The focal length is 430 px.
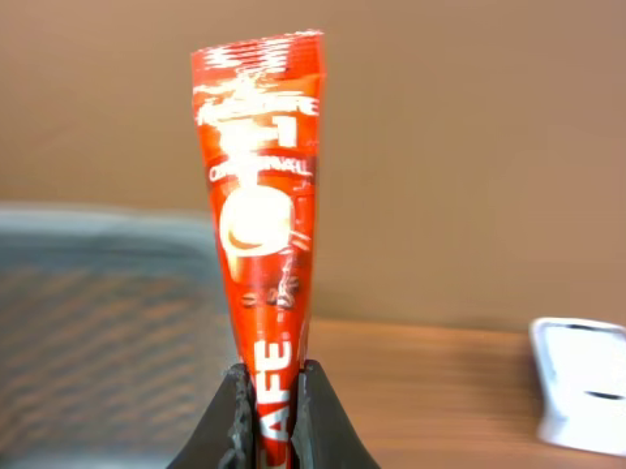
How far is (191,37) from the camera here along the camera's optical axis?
1.312ft

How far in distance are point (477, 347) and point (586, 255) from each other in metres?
0.18

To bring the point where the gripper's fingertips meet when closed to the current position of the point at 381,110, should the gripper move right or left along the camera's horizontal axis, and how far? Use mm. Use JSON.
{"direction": "right", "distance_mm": 78}

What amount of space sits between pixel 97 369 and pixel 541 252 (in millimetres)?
520

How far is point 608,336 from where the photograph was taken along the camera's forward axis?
1.677ft

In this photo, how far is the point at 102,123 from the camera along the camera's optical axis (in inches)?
17.62

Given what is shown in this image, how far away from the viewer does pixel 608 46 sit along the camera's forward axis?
0.41 metres

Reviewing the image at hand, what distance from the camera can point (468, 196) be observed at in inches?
19.87

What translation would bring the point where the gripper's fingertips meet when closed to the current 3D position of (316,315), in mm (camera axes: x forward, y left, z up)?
(527, -12, -85)

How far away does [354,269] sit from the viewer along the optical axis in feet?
1.87

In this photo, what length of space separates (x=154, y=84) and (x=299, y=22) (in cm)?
15.9

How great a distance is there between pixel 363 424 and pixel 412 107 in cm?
35.2

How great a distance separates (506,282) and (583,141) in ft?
0.66

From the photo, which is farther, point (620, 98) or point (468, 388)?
point (468, 388)

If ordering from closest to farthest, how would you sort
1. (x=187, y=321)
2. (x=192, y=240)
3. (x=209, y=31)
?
(x=192, y=240) → (x=187, y=321) → (x=209, y=31)

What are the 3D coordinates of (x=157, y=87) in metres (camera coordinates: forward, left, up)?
(0.427, 0.162, 0.152)

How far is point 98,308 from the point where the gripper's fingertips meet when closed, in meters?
0.26

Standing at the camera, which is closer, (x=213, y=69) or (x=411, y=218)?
(x=213, y=69)

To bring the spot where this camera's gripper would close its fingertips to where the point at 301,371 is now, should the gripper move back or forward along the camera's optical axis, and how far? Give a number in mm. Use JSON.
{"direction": "back", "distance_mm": 19}

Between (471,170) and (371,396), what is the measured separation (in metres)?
0.29

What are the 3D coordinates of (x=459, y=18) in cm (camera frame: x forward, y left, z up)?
(39.7, -13.3, 19.8)

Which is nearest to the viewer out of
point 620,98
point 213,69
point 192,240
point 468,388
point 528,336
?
point 213,69

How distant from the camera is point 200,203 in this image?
50.6 centimetres

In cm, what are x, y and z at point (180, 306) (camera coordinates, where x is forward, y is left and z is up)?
(30.2, 9.7, -5.3)

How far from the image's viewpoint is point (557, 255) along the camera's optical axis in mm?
556

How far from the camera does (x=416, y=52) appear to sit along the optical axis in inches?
16.27

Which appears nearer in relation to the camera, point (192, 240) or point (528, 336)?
point (192, 240)
